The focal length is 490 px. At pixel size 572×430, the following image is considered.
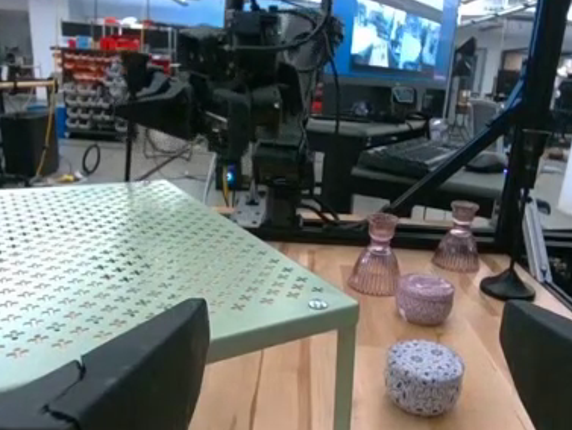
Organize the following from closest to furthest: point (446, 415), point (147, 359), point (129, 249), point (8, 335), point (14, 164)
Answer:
point (147, 359), point (8, 335), point (129, 249), point (446, 415), point (14, 164)

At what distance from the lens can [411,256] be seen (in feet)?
2.397

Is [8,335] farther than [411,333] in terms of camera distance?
No

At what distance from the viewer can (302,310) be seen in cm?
21.6

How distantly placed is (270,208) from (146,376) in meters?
0.687

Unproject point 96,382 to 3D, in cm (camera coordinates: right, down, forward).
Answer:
(-2.6, 2.3, 6.8)

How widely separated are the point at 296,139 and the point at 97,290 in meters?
0.510

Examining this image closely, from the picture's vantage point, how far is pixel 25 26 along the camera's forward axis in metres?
4.135

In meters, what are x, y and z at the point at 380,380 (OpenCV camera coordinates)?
(0.081, 0.142, 0.412)

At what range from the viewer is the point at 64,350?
6.97 inches

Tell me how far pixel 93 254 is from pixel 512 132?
0.661 meters

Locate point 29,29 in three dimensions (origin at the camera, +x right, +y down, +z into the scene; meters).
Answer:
(-2.073, -1.498, 4.133)

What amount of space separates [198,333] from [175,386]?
0.045ft

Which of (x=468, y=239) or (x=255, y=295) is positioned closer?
(x=255, y=295)

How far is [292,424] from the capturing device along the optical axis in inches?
13.91

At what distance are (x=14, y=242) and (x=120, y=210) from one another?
6.8 centimetres

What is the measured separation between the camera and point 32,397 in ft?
0.210

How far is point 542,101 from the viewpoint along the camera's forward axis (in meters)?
0.682

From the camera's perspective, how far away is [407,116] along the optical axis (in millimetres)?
1218

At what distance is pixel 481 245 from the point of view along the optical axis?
0.759 m

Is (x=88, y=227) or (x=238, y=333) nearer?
(x=238, y=333)

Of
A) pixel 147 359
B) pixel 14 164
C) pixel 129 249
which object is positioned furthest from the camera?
pixel 14 164
